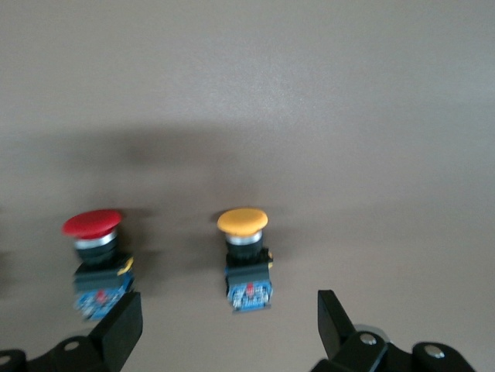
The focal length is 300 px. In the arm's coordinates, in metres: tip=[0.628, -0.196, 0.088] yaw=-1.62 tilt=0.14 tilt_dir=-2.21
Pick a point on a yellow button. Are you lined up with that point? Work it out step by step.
Yellow button: pixel (243, 221)
Where the gripper would land: (223, 243)
Error right in the image ≈ 0.015 m
Error up in the image ≈ 0.019 m
Image right, in the arm's axes = (cos(yaw), sin(yaw)) = (cos(-1.62), sin(-1.62)) = (-0.049, -0.999)
Image up, in the arm's axes = (-sin(yaw), cos(yaw)) = (0.999, -0.049)
Move = error right * image right + error up * image up = 0.015 * (-0.049, -0.999) + 0.019 * (0.999, -0.049) = (0.018, -0.016) m
Goal = tip + move = (0.628, -0.196) + (0.018, -0.016) = (0.646, -0.212) m
Length of the move = sqrt(0.018^2 + (-0.016)^2) = 0.024 m
Lined up (within 0.02 m)? 0.024 >= 0.02, so no
